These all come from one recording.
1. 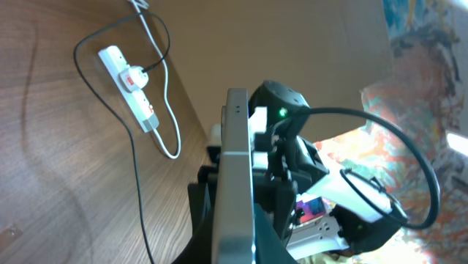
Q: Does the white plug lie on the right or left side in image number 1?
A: left
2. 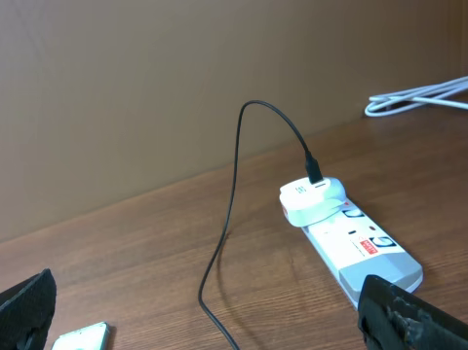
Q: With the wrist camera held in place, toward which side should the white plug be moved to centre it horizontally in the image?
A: left
